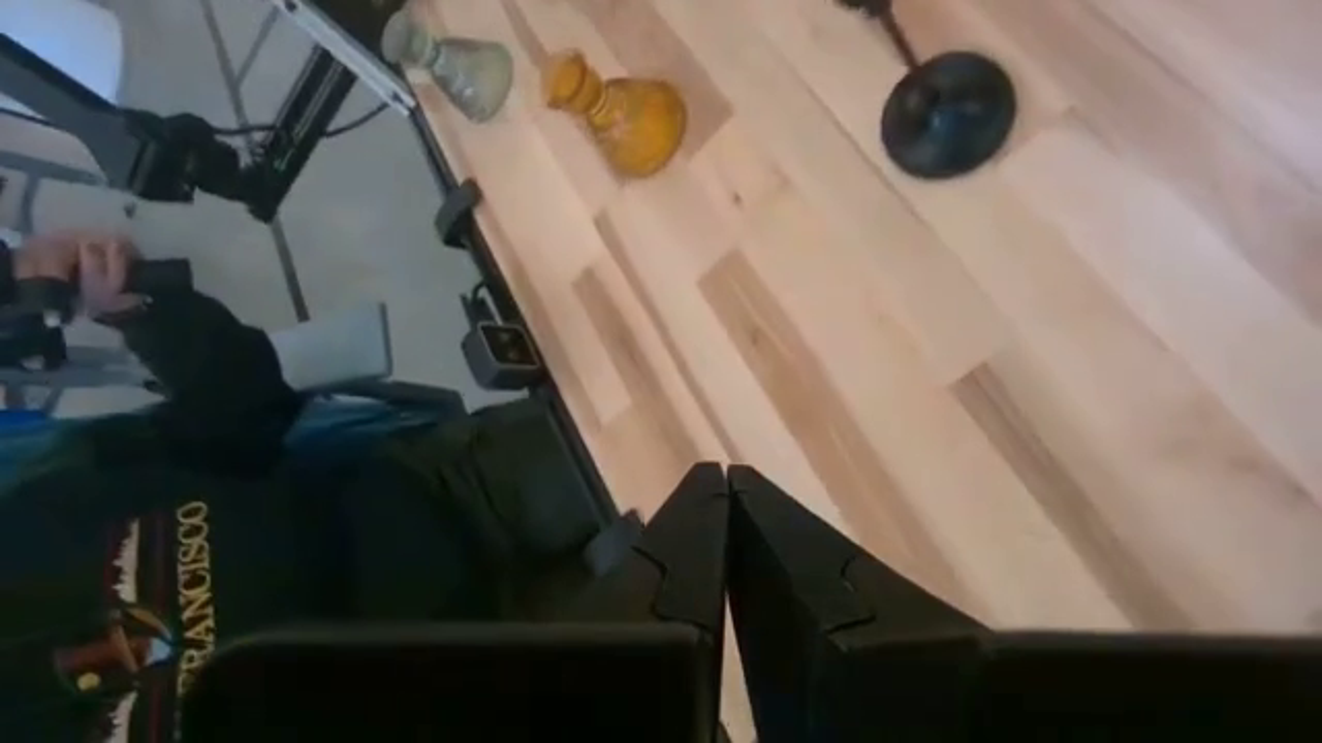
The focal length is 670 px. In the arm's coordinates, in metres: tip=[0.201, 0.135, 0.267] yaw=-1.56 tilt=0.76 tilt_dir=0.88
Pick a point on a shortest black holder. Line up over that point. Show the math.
Shortest black holder: pixel (953, 106)
Going straight down, the gripper lands at: (1010, 461)
Offset right in the picture ~ -0.015 m
Offset up in the picture ~ 0.181 m
Picture right, in the arm's axes = (cos(yaw), sin(yaw)) = (cos(-1.56), sin(-1.56)) = (0.011, -1.000)
Picture up, in the arm's axes = (-sin(yaw), cos(yaw)) = (1.000, 0.011)
Move = offset right * picture right + offset up * picture up = -0.015 * (0.011, -1.000) + 0.181 * (1.000, 0.011) = (0.181, 0.017) m
Goal = tip + move = (0.201, 0.135) + (0.181, 0.017) = (0.382, 0.152) m
Distance to move = sqrt(0.181**2 + 0.017**2) = 0.182 m
Already lined up (within 0.02 m)? 0.182 >= 0.02, so no
